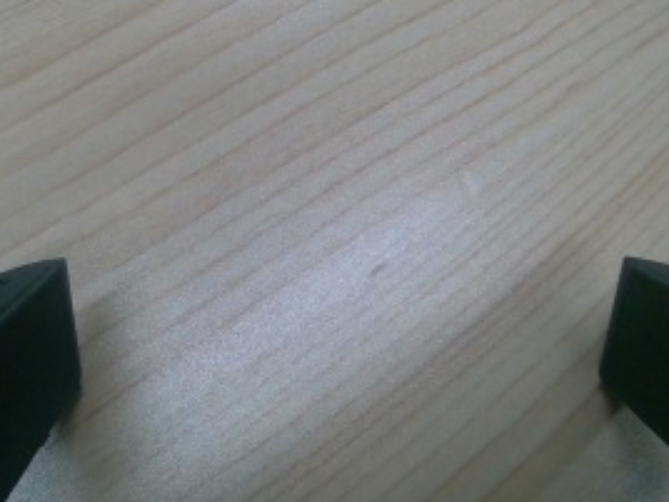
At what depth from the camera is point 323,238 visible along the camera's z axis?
4.24 inches

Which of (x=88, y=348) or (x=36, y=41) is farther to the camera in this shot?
(x=36, y=41)

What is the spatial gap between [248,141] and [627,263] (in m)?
0.07

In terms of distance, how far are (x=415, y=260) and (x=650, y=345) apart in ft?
0.13

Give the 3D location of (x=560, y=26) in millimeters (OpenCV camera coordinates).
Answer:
(53, -53, 133)

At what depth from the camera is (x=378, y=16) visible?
0.13m

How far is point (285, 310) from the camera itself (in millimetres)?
102

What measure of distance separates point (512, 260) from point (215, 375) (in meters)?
0.06

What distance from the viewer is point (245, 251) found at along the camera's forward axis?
0.10 metres

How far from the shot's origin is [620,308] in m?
0.09

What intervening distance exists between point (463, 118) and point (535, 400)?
0.06 metres

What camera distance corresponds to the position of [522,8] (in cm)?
13.4

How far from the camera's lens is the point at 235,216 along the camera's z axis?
0.352 feet

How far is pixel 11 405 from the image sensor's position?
6.5cm

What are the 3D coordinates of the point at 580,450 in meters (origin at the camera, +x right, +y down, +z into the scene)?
(0.042, 0.035, 0.098)

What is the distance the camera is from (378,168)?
4.51 inches

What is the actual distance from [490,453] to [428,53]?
8.6cm

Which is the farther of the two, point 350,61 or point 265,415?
point 350,61

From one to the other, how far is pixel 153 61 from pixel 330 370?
0.259 ft

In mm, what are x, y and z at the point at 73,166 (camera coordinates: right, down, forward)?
(-54, -18, 108)

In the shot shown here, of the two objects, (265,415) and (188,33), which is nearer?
(265,415)
